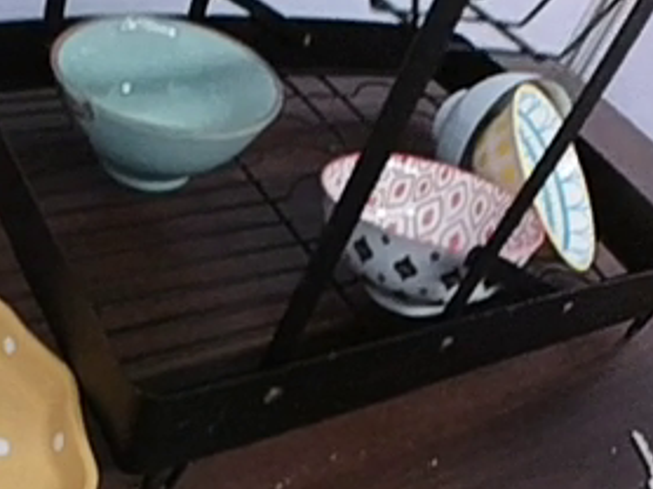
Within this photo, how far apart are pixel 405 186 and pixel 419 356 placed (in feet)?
0.435

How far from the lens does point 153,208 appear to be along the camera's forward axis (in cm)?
43.6

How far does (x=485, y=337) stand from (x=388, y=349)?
0.240 ft

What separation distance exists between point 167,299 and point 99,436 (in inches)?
3.67

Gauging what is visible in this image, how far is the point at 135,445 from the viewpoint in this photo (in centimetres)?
27.7

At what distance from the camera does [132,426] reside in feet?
0.887

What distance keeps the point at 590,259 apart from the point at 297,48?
253 mm

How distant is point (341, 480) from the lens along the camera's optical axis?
13.71 inches

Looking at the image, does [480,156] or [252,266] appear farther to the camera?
[480,156]

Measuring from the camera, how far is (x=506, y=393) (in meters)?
0.435

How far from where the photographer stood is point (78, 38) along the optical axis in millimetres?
397

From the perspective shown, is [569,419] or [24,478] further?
[569,419]

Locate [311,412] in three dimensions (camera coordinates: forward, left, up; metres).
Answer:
(0.336, 0.006, -0.073)

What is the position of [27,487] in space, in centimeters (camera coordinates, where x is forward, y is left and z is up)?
(27.9, 11.6, -9.2)

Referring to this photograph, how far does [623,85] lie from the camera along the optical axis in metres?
0.933

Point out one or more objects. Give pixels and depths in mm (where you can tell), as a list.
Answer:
- patterned bowl [433, 229]
- teal bowl [167, 97]: 424 mm
- tilted plate [569, 210]: 538 mm

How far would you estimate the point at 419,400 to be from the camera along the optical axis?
0.405 m

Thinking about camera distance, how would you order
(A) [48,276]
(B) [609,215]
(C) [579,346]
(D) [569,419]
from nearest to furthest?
(A) [48,276] → (D) [569,419] → (C) [579,346] → (B) [609,215]
